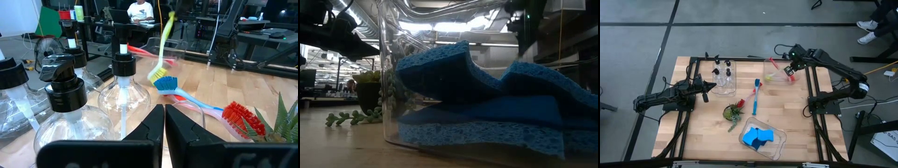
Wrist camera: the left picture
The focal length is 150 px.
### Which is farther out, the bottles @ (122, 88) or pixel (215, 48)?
pixel (215, 48)

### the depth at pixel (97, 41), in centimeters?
about 351.0 cm

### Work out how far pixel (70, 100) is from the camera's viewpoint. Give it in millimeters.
about 121 mm

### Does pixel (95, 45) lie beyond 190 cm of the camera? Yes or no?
yes

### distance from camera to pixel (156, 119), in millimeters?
about 79 mm

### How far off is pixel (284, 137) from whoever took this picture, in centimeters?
about 18.4 cm

